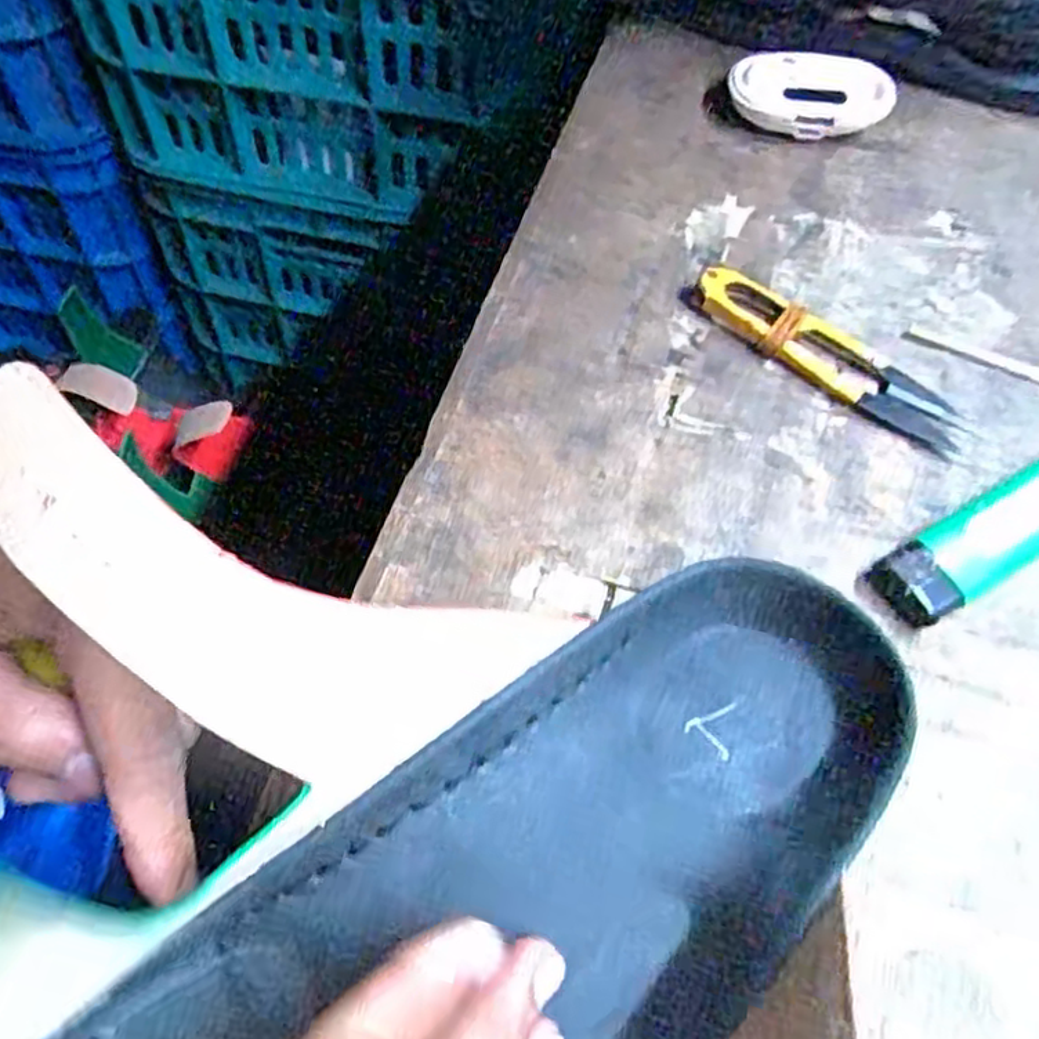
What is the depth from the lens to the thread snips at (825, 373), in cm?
29.9
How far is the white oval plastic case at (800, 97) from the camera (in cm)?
35.8
